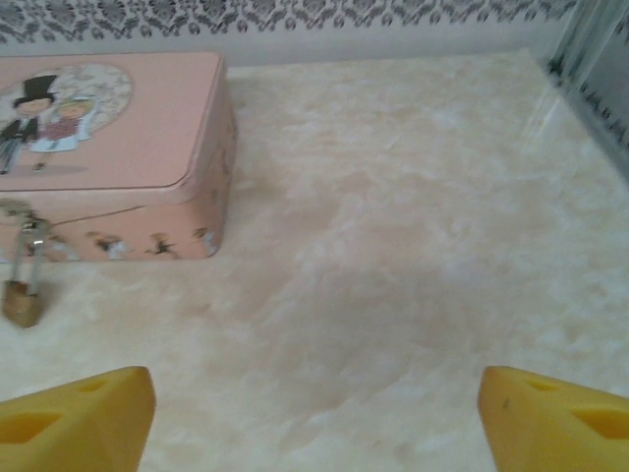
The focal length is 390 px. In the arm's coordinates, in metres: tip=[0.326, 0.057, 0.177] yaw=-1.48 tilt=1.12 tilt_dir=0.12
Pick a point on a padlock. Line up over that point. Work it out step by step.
Padlock: at (23, 307)
Spot straight below the gripper: below the image
Gap right in the image ≈ -0.218 m
Gap up in the image ≈ 0.103 m
Image right, in the arm's axes = (cos(yaw), sin(yaw)) = (cos(-1.48), sin(-1.48)) = (0.091, -0.996)
Image up, in the arm's axes = (-sin(yaw), cos(yaw)) = (0.996, 0.091)
Move = gap right · image right + gap up · image up = -0.218 · (0.091, -0.996) + 0.103 · (0.996, 0.091) = (0.083, 0.227) m
Target = tip + move = (0.326, 0.057) + (0.083, 0.227) = (0.409, 0.284) m
Distance to move = √(0.083² + 0.227²) = 0.242 m
Lined up before the move (within 0.02 m)? 0.242 ≥ 0.02, so no
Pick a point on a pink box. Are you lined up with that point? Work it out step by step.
Pink box: at (119, 142)
Spot straight below the gripper: below the image
Gap right in the image ≈ -0.146 m
Gap up in the image ≈ 0.199 m
Image right, in the arm's axes = (cos(yaw), sin(yaw)) = (cos(-1.48), sin(-1.48)) = (0.091, -0.996)
Image up, in the arm's axes = (-sin(yaw), cos(yaw)) = (0.996, 0.091)
Move = gap right · image right + gap up · image up = -0.146 · (0.091, -0.996) + 0.199 · (0.996, 0.091) = (0.185, 0.164) m
Target = tip + move = (0.326, 0.057) + (0.185, 0.164) = (0.511, 0.221) m
Distance to move = √(0.185² + 0.164²) = 0.247 m
Lined up (within 0.02 m)? 0.247 ≥ 0.02, so no
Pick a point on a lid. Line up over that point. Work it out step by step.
Lid: at (112, 122)
Spot straight below the gripper: below the image
Gap right in the image ≈ -0.158 m
Gap up in the image ≈ 0.221 m
Image right, in the arm's axes = (cos(yaw), sin(yaw)) = (cos(-1.48), sin(-1.48)) = (0.091, -0.996)
Image up, in the arm's axes = (-sin(yaw), cos(yaw)) = (0.996, 0.091)
Move = gap right · image right + gap up · image up = -0.158 · (0.091, -0.996) + 0.221 · (0.996, 0.091) = (0.206, 0.177) m
Target = tip + move = (0.326, 0.057) + (0.206, 0.177) = (0.532, 0.234) m
Distance to move = √(0.206² + 0.177²) = 0.272 m
Lined up before the move (within 0.02 m)? 0.272 ≥ 0.02, so no
